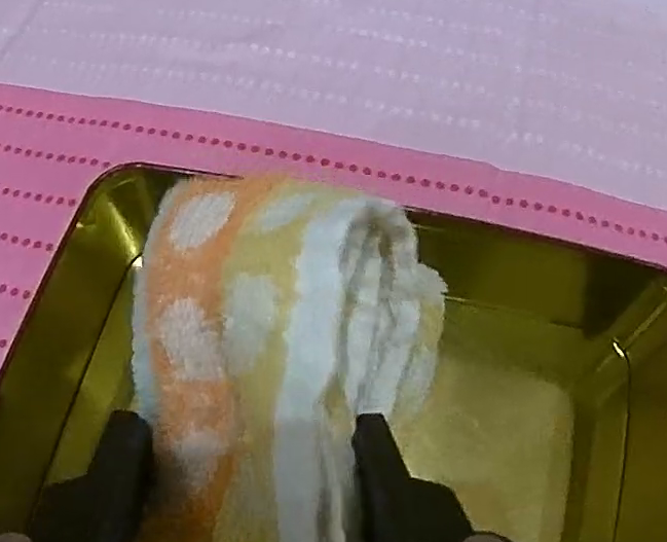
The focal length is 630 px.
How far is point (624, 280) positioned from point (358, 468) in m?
0.103

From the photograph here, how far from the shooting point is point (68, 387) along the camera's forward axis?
0.561 ft

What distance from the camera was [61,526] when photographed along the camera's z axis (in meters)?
0.080

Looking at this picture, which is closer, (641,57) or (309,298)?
(309,298)

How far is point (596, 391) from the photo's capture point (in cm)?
19.1

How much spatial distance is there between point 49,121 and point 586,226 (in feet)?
0.723

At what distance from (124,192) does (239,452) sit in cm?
9.6

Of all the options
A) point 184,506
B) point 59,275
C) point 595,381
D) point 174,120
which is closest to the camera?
point 184,506

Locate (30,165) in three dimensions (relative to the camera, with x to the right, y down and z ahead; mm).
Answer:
(-123, -43, 233)

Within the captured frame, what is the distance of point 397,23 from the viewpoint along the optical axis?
0.270m

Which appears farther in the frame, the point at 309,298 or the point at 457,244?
the point at 457,244

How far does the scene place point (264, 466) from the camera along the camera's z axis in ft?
0.342

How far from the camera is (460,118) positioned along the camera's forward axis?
24.4 cm

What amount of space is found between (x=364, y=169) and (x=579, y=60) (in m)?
0.120

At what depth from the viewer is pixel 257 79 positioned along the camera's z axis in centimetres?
25.4

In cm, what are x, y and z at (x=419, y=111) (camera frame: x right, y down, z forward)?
(3.5, -6.3, 24.5)

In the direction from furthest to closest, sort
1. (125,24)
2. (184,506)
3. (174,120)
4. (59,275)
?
(125,24) > (174,120) > (59,275) > (184,506)

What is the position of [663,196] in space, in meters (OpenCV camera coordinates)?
(0.133, -0.028, 0.228)

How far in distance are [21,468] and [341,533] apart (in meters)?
0.101

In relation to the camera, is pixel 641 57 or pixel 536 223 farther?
pixel 641 57

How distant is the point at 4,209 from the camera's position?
22.3cm

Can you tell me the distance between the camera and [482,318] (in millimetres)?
201

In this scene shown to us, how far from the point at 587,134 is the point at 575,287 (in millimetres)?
95
